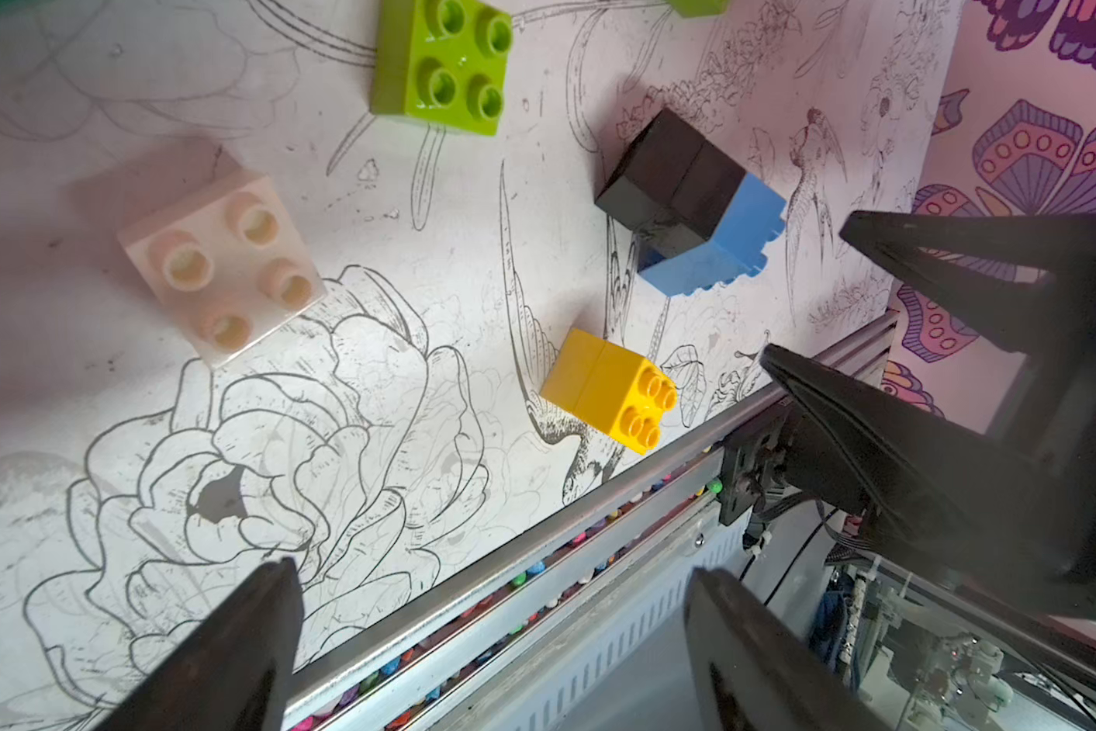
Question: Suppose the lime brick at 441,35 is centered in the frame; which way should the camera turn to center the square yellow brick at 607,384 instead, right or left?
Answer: right

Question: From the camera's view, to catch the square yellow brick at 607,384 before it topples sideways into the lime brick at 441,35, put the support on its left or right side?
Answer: left

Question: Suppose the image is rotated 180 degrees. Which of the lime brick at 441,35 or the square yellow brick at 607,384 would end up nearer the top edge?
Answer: the square yellow brick

